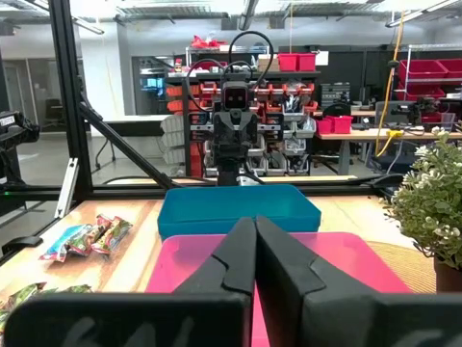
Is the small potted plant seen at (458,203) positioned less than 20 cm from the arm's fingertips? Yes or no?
No.
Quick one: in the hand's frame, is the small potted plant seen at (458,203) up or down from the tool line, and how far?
Down 6.4 cm.
